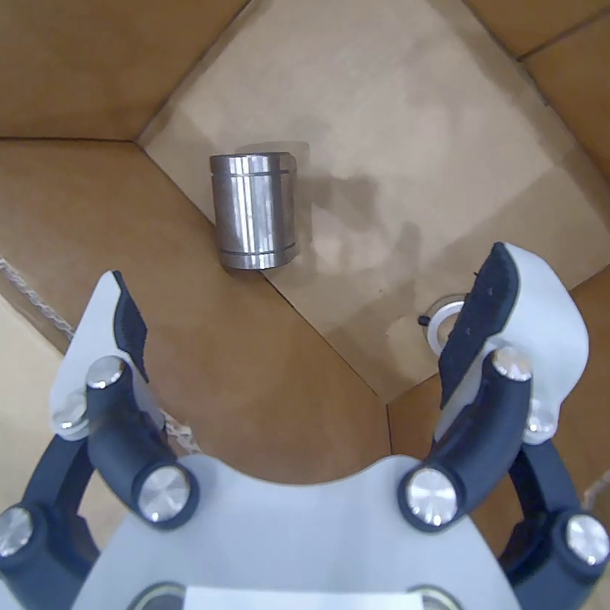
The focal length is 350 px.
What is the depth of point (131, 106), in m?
0.22
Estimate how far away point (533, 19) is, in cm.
16.0
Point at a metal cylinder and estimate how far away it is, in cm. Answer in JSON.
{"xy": [258, 210], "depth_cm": 21.1}
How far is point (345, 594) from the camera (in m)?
0.05
